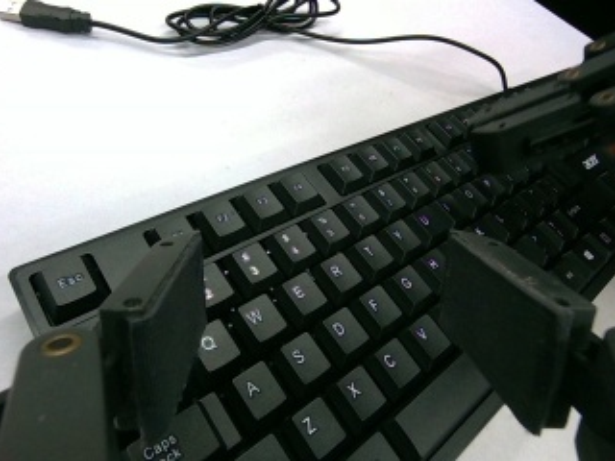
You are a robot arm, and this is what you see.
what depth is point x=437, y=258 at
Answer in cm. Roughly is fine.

18 centimetres

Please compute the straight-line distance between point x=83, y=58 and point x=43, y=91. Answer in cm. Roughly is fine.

3 centimetres

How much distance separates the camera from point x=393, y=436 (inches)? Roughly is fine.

5 inches

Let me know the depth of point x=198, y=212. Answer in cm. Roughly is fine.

16 centimetres

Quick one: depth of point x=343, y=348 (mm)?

144 millimetres

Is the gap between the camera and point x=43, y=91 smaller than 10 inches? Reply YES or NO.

YES

